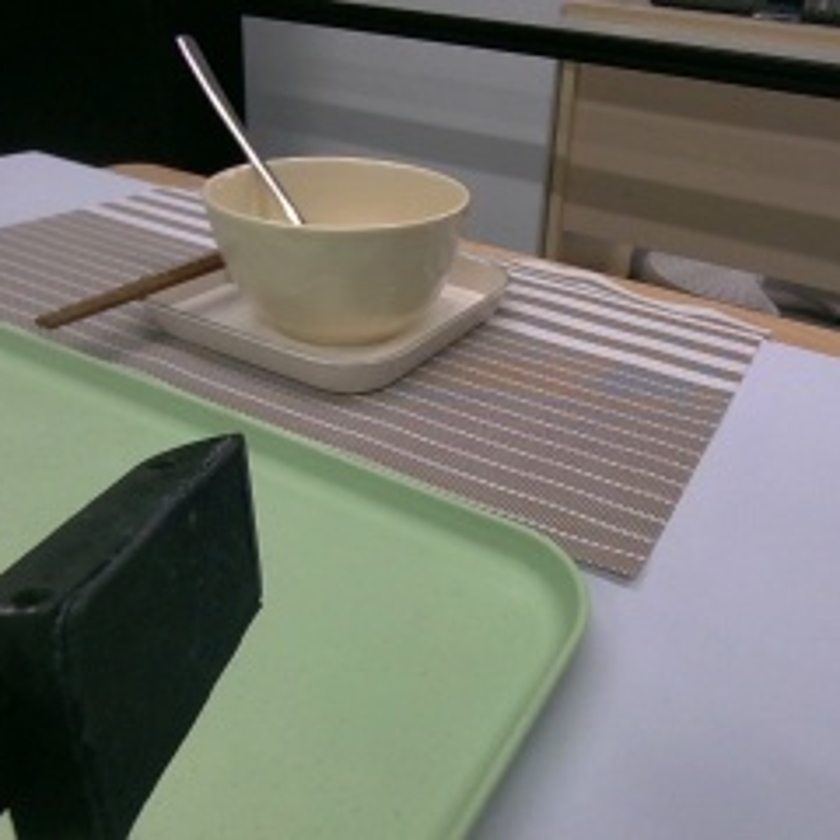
<question>Before I do anything, I need to know how wide the bowl is. Use centimetres. Leave out the unit.</question>
<answer>10.0</answer>
